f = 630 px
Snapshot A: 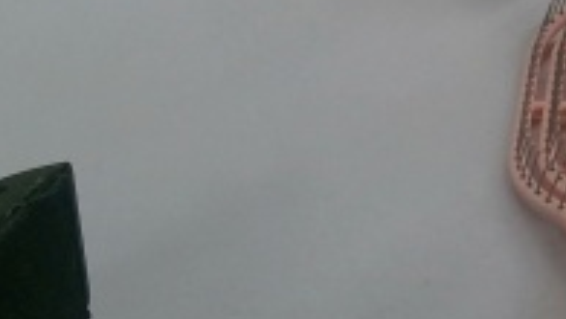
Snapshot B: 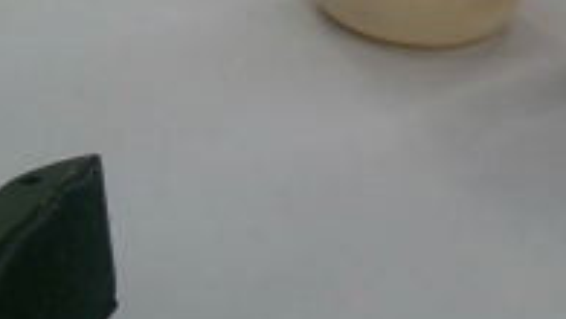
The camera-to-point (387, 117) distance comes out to 24.1 cm.
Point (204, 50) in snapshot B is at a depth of 27.6 cm.
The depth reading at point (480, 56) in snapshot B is 28.2 cm.
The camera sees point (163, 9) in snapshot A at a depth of 31.1 cm.
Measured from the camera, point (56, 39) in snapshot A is 30.8 cm away.
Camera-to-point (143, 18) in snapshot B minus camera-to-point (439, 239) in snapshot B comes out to 10.5 cm.
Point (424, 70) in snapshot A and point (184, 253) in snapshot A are 12.5 cm apart.
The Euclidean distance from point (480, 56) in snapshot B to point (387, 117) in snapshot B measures 7.1 cm.
